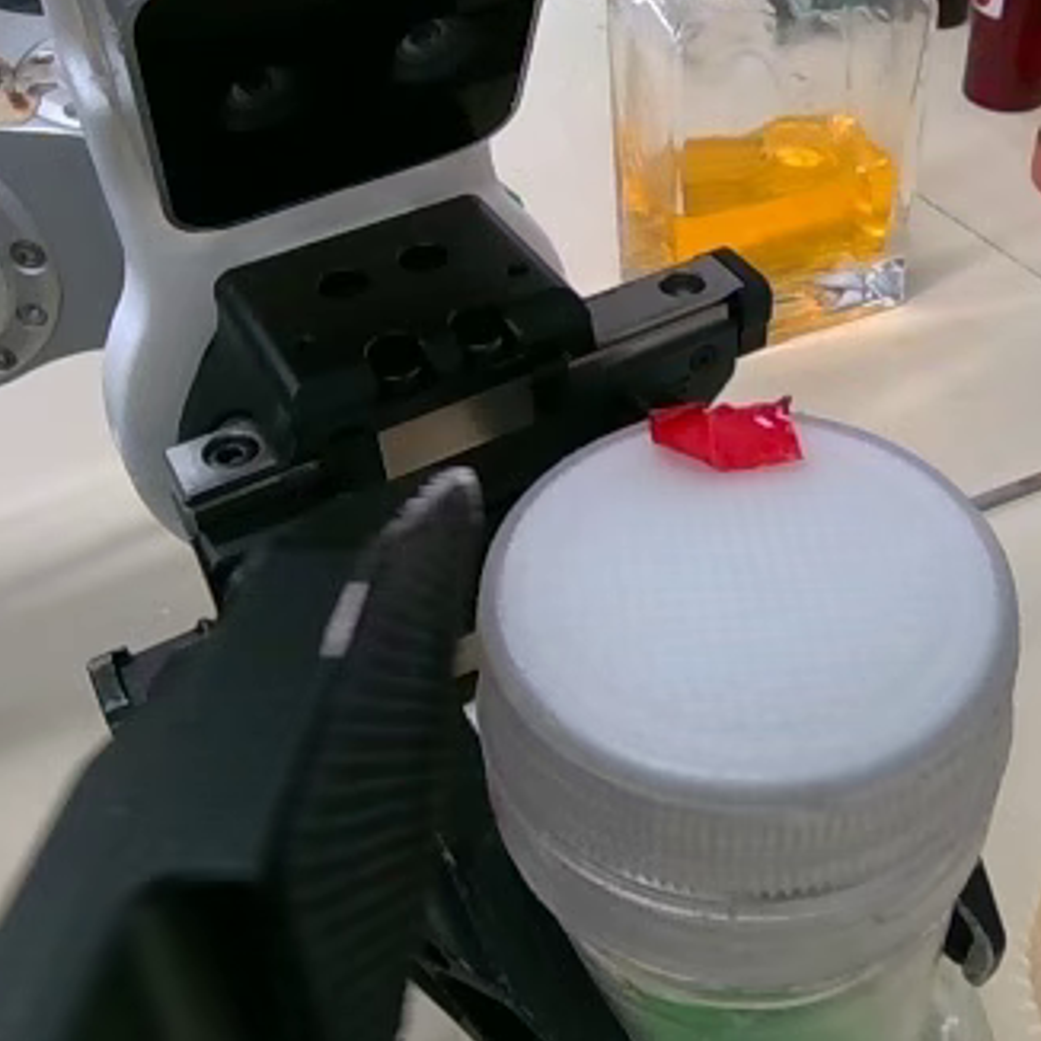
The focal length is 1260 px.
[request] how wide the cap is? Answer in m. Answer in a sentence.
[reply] The cap is approximately 0.039 meters in width.
